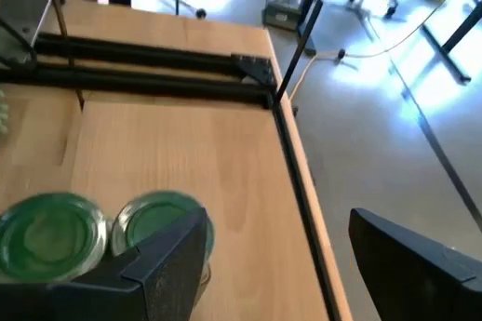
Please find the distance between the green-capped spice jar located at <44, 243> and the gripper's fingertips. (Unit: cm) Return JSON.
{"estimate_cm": 9.2}
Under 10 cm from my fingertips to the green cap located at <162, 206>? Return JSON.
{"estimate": true}
